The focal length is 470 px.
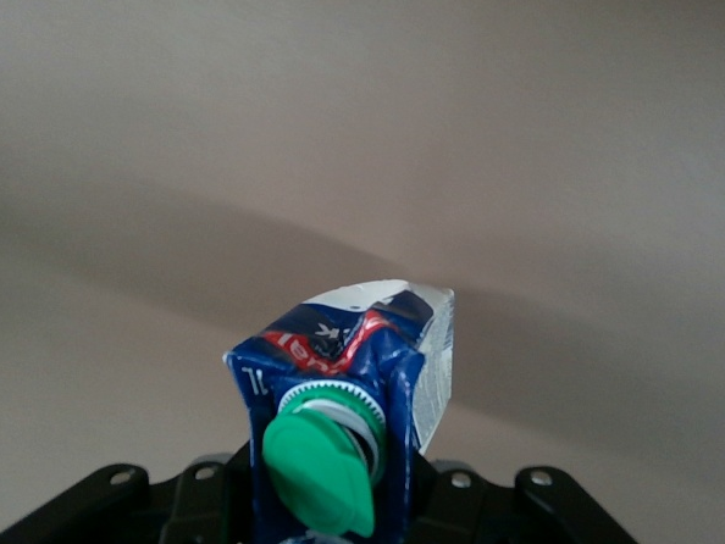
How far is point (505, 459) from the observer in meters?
0.39

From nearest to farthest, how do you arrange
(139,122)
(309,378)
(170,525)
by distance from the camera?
1. (170,525)
2. (309,378)
3. (139,122)

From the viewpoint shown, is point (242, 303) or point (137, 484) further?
point (242, 303)

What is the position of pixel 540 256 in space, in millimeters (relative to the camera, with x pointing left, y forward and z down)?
(-128, 337, -11)

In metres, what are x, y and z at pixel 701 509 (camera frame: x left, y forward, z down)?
(-0.271, 0.375, 0.190)

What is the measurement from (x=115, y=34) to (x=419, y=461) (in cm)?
36.3

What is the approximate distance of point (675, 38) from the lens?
0.946 ft

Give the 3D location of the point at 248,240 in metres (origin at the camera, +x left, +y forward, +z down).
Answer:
(0.088, 0.365, -0.024)

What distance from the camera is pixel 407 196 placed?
33.9cm

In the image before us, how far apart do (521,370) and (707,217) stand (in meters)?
0.17

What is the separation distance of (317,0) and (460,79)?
0.11 m

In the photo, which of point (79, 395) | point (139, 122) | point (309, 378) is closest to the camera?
point (309, 378)

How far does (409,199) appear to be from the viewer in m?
0.34

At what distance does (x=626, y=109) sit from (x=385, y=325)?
26.8 centimetres

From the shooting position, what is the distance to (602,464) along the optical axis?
0.38 m

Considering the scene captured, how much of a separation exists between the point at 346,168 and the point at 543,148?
0.14 metres

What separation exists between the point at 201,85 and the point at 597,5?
269mm

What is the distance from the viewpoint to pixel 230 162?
0.35 m

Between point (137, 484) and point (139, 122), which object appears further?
point (139, 122)

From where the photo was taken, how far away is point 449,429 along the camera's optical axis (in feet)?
1.27

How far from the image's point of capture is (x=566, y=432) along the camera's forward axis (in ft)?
1.22

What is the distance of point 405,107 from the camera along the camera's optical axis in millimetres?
322

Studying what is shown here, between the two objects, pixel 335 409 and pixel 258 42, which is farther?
pixel 258 42
